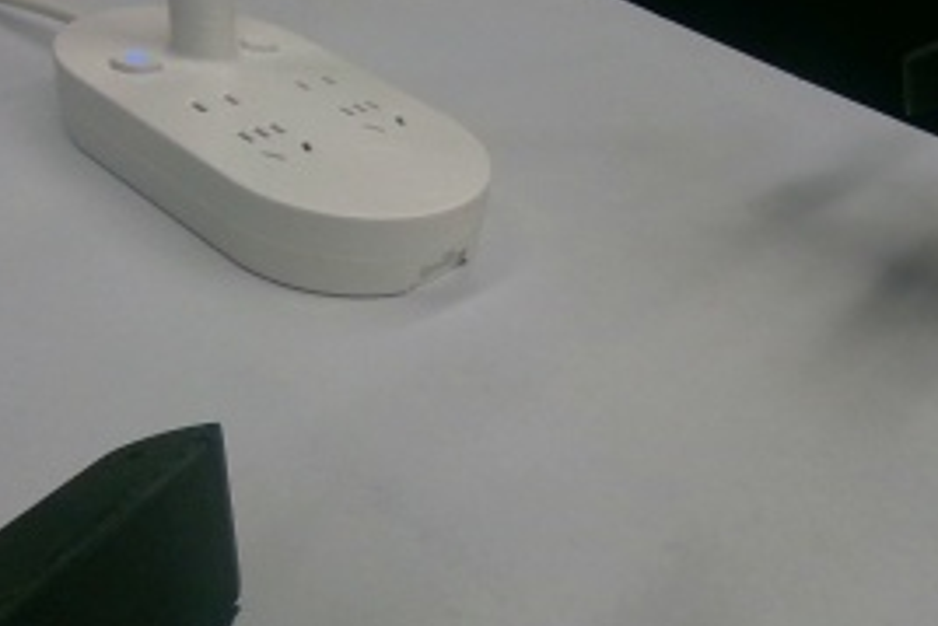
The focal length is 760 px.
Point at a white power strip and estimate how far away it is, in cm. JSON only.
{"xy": [313, 169], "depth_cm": 24.1}
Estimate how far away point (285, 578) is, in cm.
16.9
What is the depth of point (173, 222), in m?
0.255
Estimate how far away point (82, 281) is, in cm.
22.4
